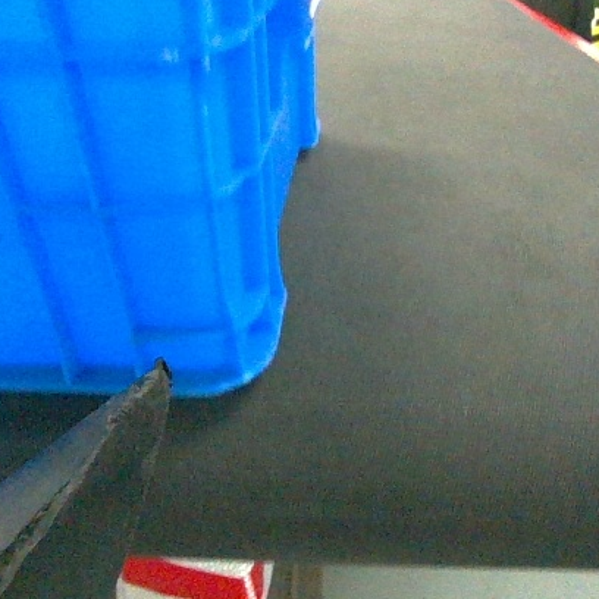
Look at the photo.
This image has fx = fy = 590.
(1) Estimate the left/right move needed to align the gripper with the box near (66, 143).
[A] 9.5 cm to the left [B] 9.5 cm to the right
Solution: [A]
(2) how far up or down should you move the gripper, in its own frame, to line up on the box near (66, 143)?
Solution: 1.1 cm up
(3) how much further forward from the gripper tips to the box near (66, 143)
[A] 9.6 cm [B] 32.4 cm [C] 17.7 cm [D] 59.4 cm
Solution: [A]
